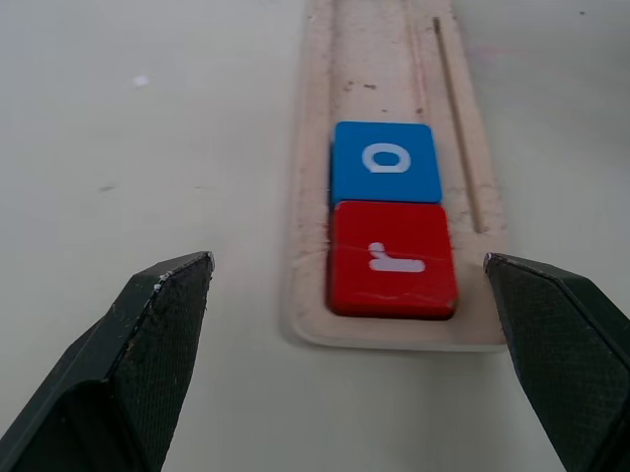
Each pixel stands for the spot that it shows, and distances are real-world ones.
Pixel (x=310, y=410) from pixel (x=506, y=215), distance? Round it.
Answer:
8 cm.
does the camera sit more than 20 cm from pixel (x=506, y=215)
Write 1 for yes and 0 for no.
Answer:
0
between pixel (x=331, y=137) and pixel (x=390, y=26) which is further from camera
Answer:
Pixel (x=390, y=26).
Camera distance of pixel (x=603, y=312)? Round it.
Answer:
7 cm.
